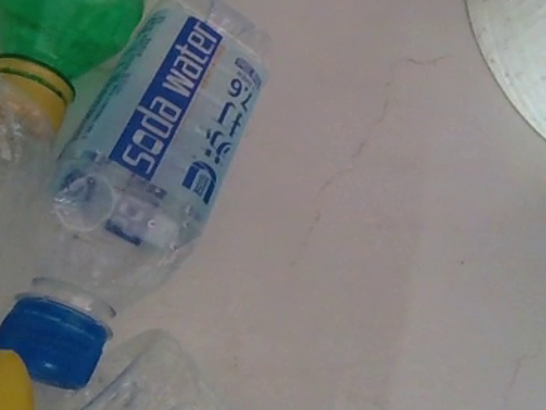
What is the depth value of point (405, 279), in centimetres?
32.8

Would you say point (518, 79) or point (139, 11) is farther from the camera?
point (518, 79)

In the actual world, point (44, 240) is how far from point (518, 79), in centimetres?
38.0

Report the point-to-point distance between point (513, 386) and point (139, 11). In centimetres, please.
29.3

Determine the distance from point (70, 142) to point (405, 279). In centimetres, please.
19.9

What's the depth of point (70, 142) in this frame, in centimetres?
20.6

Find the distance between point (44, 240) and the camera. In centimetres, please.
19.0

